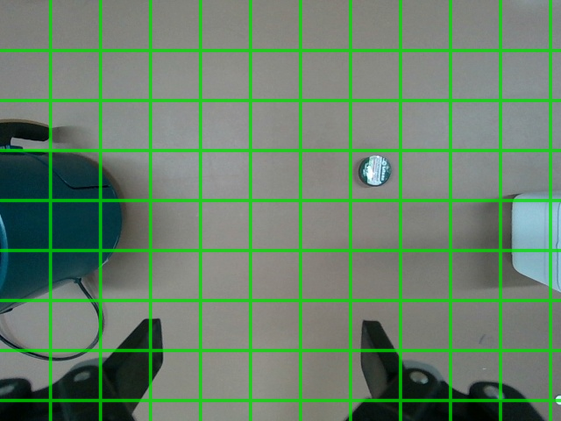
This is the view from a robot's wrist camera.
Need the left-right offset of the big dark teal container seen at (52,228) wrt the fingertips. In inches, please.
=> Left 11.5 in.
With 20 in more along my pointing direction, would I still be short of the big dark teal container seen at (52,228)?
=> No.
